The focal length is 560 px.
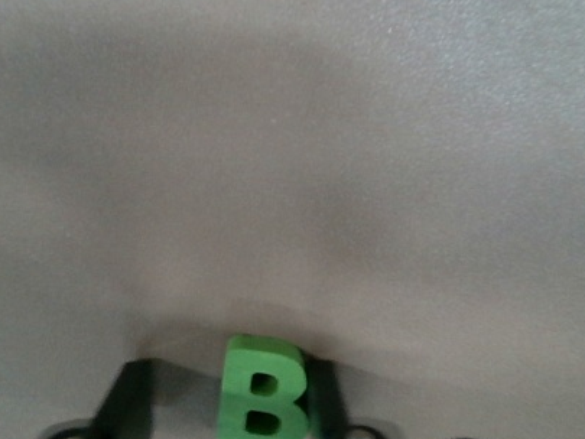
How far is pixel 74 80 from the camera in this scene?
13.4 centimetres

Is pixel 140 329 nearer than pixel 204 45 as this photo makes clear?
No

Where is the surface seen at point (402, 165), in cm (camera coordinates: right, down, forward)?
(2.7, -1.4, 14.0)

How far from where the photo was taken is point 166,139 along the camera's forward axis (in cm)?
13.8

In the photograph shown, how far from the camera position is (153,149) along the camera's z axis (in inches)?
5.47

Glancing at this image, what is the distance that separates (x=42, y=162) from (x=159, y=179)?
0.031 meters

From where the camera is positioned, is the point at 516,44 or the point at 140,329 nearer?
the point at 516,44

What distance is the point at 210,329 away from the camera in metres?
0.153

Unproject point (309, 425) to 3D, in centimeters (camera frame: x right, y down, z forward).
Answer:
(0.4, 5.4, 15.0)

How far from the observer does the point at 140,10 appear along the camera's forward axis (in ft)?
0.425

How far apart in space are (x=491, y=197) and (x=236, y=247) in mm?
66

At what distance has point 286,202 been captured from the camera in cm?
14.3

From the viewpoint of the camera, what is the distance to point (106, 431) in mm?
123

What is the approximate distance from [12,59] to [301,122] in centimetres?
7.3

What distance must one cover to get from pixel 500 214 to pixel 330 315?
0.051 meters

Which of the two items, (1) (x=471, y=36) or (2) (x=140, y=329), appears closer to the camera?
(1) (x=471, y=36)

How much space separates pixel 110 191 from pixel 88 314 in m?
0.036

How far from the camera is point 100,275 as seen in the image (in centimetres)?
14.9

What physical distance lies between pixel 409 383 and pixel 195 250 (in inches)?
2.71

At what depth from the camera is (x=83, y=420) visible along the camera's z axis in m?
0.162

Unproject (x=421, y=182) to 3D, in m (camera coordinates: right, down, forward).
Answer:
(0.032, -0.009, 0.141)
